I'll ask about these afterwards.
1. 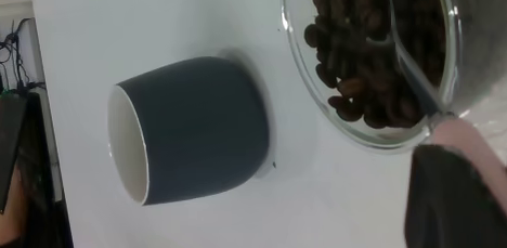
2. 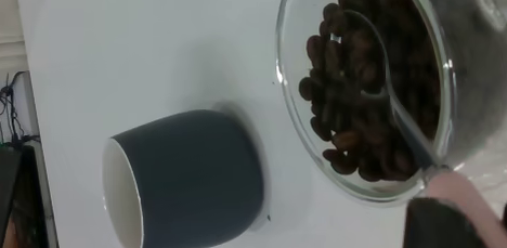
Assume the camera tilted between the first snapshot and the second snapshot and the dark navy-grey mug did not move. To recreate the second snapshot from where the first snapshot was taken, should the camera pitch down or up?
Up
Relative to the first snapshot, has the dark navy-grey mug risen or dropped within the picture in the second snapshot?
Dropped
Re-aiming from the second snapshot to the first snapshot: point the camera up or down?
Down
